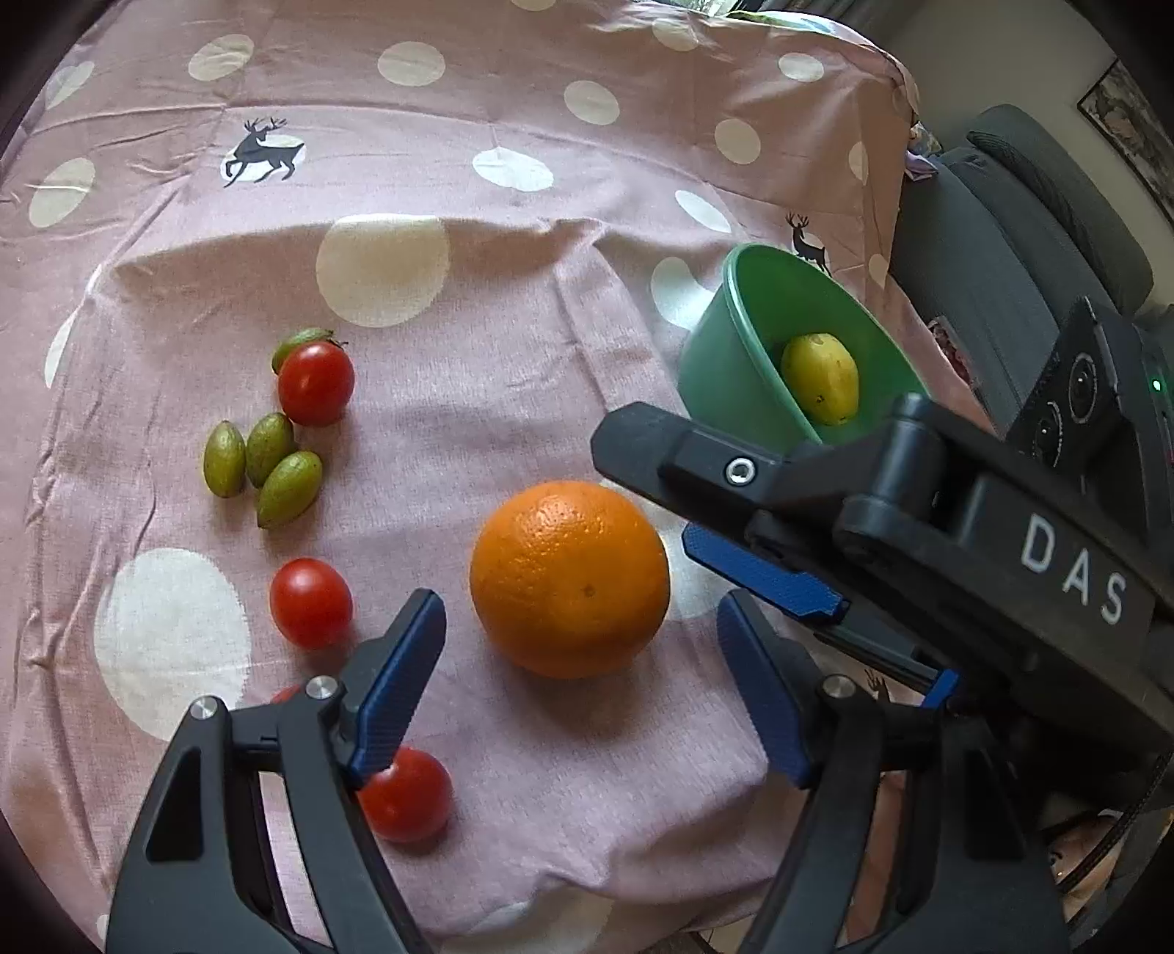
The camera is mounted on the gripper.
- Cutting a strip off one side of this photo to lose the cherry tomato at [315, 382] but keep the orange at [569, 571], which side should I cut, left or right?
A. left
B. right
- A
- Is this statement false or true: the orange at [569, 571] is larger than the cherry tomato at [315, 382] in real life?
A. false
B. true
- B
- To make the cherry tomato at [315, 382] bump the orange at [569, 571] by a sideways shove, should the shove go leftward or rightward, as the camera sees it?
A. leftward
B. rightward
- B
